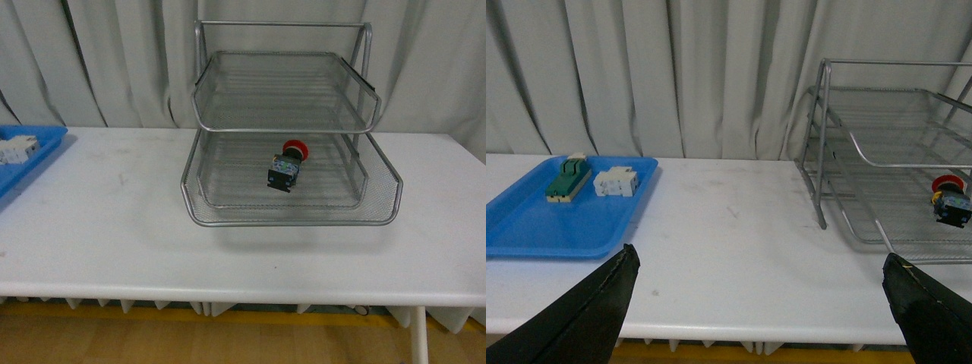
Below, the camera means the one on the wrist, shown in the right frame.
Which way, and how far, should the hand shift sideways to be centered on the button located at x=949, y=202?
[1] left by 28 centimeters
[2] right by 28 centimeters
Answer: [2] right by 28 centimeters
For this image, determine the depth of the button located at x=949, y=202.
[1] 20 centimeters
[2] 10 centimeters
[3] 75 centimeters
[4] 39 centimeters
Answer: [4] 39 centimeters
